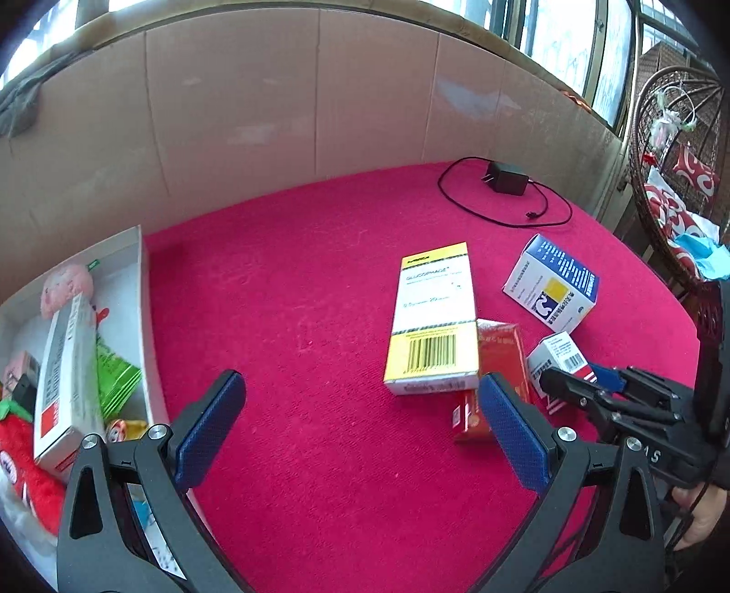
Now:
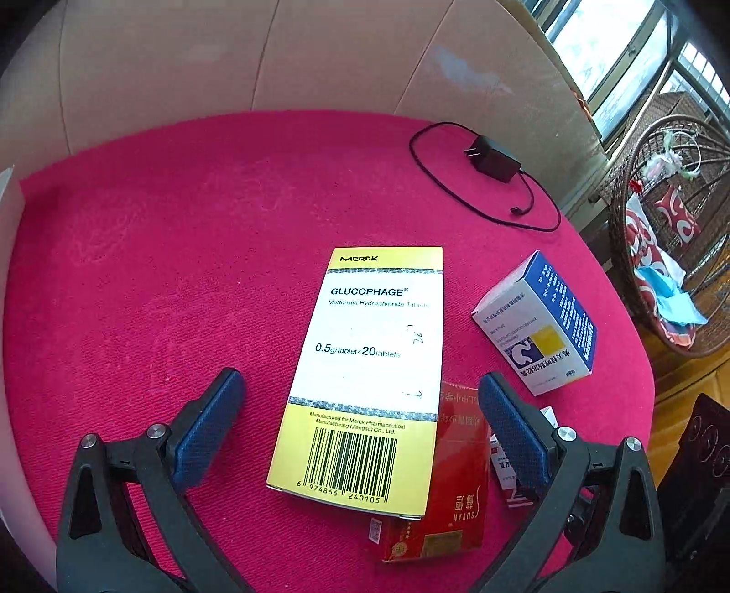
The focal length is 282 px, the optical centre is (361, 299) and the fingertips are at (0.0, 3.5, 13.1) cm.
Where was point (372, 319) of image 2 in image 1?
[432, 285]
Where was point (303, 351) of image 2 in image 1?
[396, 311]
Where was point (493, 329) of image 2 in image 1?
[519, 294]
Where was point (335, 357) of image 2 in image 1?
[415, 308]
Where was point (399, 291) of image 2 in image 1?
[444, 269]
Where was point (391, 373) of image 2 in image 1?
[446, 307]
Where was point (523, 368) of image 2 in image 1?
[548, 318]
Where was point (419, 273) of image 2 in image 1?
[454, 257]
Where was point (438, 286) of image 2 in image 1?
[465, 262]
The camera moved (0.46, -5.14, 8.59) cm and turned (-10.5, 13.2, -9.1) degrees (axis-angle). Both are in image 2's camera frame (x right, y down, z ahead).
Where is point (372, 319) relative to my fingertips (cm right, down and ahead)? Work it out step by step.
Same point in image 1: (432, 285)
Lens distortion: small
Corrected for the turn = (432, 285) rotated by (10.5, -13.2, 9.1) degrees = (372, 240)
Shift in y = 240 - 319 = -79 px
Pixels from centre = 240 - 299 = -59 px
Depth = (focal length × move down - pixels from centre × move ahead) / shift = (282 × (-5.14) - (-59) × 8.59) / (-79) = (-1449.48 - (-506.81)) / (-79) = -942.67 / (-79) = 11.9 cm
Right of the camera = (x - centre x) × depth / focal length = (372 - 361) × 11.9 / 282 = 0.5 cm
Down from the camera = (y - centre y) × depth / focal length = (319 - 299) × 11.9 / 282 = 0.8 cm
From the fingertips = (right, down, depth) - fingertips = (0.5, 0.8, 11.9) - (0.0, 3.5, 13.1) = (0.5, -2.7, -1.2) cm
Between the fingers? no
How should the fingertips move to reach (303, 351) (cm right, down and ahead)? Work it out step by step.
Same point in image 1: (396, 311)
Lens distortion: small
Corrected for the turn = (396, 311) rotated by (10.5, -13.2, 9.1) degrees = (333, 259)
Shift in y = 259 - 351 = -92 px
Pixels from centre = 259 - 299 = -40 px
Depth = (focal length × move down - pixels from centre × move ahead) / shift = (282 × (-5.14) - (-40) × 8.59) / (-92) = (-1449.48 - (-343.6)) / (-92) = -1105.88 / (-92) = 12.0 cm
Right of the camera = (x - centre x) × depth / focal length = (303 - 361) × 12.0 / 282 = -2.5 cm
Down from the camera = (y - centre y) × depth / focal length = (351 - 299) × 12.0 / 282 = 2.2 cm
From the fingertips = (right, down, depth) - fingertips = (-2.5, 2.2, 12.0) - (0.0, 3.5, 13.1) = (-2.5, -1.3, -1.1) cm
Between the fingers? maybe
